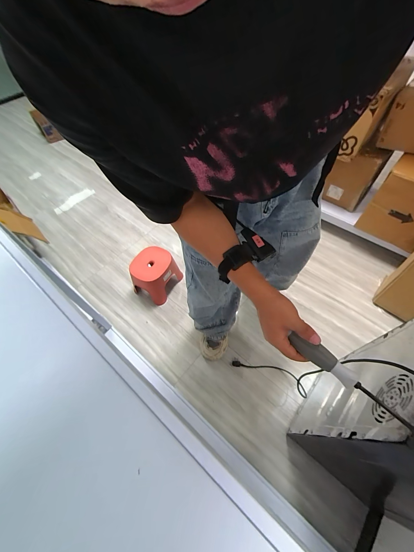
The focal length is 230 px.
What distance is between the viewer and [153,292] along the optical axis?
1.153m

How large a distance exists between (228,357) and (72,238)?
1.276 meters

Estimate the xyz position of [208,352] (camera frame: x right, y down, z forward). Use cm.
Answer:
(0.7, 34.3, 102.9)

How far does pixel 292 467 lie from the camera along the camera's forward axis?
2.787ft

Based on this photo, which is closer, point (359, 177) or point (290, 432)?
point (290, 432)

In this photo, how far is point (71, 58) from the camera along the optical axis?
19.6cm

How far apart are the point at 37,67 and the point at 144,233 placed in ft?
4.495

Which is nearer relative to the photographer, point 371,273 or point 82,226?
point 371,273

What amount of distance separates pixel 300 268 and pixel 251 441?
0.701 metres

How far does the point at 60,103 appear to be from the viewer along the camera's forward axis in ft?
0.679

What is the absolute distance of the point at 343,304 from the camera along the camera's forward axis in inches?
47.71

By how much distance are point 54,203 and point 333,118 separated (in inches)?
82.25

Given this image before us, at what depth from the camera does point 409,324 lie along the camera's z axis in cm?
54.2

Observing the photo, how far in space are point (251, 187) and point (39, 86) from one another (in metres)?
0.249

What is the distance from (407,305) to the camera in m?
1.004

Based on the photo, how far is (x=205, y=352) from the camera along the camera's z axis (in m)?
1.051

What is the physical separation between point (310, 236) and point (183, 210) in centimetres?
48.3

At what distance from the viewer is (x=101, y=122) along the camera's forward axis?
0.740 ft

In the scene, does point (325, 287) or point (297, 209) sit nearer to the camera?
point (297, 209)

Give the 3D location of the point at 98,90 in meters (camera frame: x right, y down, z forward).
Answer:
(-0.101, -0.173, 0.215)

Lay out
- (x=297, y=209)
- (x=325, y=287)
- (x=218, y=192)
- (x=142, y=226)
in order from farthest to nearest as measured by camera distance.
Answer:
(x=142, y=226) > (x=325, y=287) > (x=297, y=209) > (x=218, y=192)

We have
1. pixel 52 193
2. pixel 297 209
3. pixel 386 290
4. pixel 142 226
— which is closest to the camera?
pixel 297 209

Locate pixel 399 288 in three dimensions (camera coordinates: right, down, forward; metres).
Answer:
(0.881, 0.055, 1.058)
